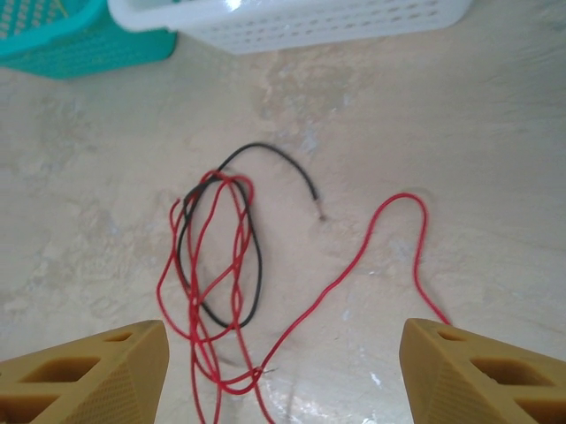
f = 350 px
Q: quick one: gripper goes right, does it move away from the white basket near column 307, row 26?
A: no
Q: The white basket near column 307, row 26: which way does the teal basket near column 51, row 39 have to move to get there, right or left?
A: right
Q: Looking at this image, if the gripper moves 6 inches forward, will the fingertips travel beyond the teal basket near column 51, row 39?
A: no
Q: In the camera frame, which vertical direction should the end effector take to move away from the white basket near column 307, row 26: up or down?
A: down
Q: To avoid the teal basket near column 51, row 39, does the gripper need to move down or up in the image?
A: down
